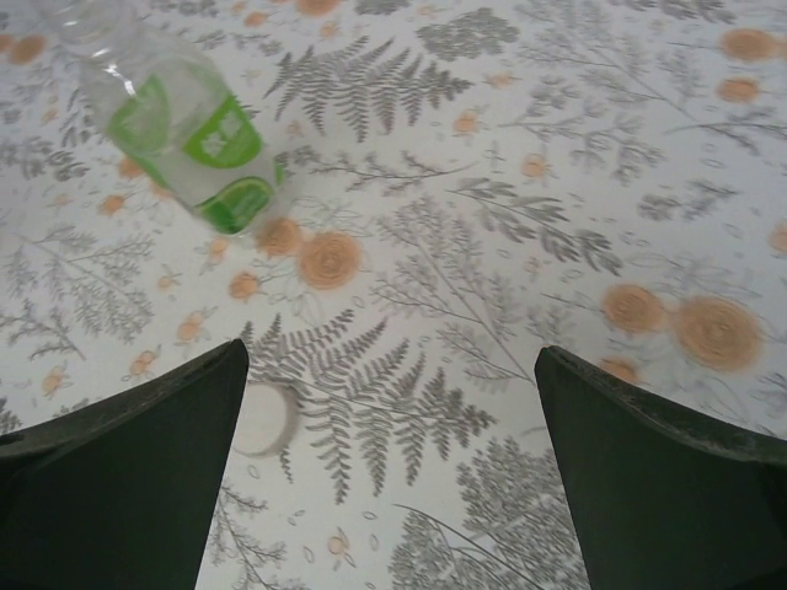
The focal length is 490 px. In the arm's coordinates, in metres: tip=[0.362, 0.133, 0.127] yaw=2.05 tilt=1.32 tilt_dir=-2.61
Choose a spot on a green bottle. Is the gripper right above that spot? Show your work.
Green bottle: pixel (186, 129)
Going straight down, the gripper lands at: (434, 424)
Gap right in the picture ≈ -0.102 m
Gap up in the picture ≈ 0.122 m
Picture right, in the arm's axes = (cos(yaw), sin(yaw)) = (cos(2.05), sin(2.05)) = (-0.461, 0.887)
Picture up, in the arm's axes = (-sin(yaw), cos(yaw)) = (-0.887, -0.461)
Move = gap right · picture right + gap up · picture up = -0.102 · (-0.461, 0.887) + 0.122 · (-0.887, -0.461) = (-0.061, -0.147) m
Target = tip + move = (0.362, 0.133) + (-0.061, -0.147) = (0.301, -0.014) m
Length of the move = √((-0.061)² + (-0.147)²) = 0.159 m
Lined up (within 0.02 m)? 0.159 ≥ 0.02, so no
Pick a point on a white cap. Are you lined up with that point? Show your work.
White cap: pixel (264, 419)
Going straight down, the gripper lands at: (434, 424)
Gap right in the picture ≈ -0.094 m
Gap up in the picture ≈ 0.005 m
Picture right, in the arm's axes = (cos(yaw), sin(yaw)) = (cos(2.05), sin(2.05)) = (-0.461, 0.887)
Picture up, in the arm's axes = (-sin(yaw), cos(yaw)) = (-0.887, -0.461)
Move = gap right · picture right + gap up · picture up = -0.094 · (-0.461, 0.887) + 0.005 · (-0.887, -0.461) = (0.039, -0.086) m
Target = tip + move = (0.362, 0.133) + (0.039, -0.086) = (0.401, 0.047) m
Length of the move = √(0.039² + (-0.086)²) = 0.094 m
Lined up (within 0.02 m)? 0.094 ≥ 0.02, so no
